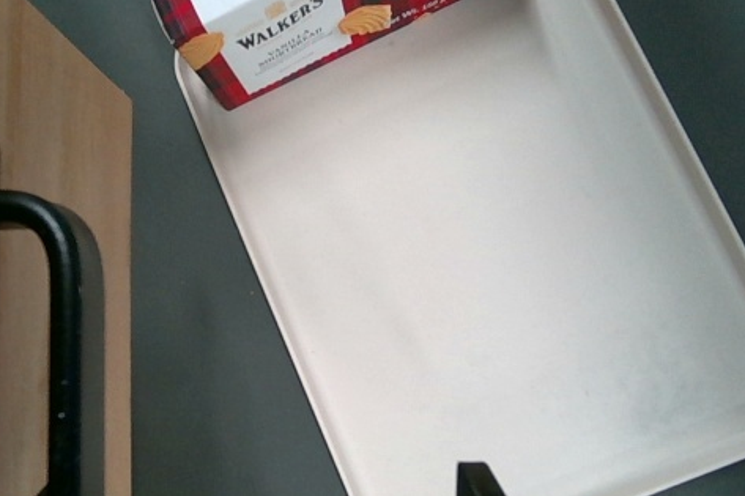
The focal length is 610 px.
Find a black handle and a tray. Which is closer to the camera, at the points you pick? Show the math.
Black handle: pixel (59, 359), depth ≈ 12.3 cm
Tray: pixel (539, 281), depth ≈ 36.9 cm
Comparison: 12.3 < 36.9
Closer: black handle
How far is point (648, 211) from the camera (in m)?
0.363
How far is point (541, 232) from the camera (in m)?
0.371
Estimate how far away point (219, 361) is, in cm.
39.1
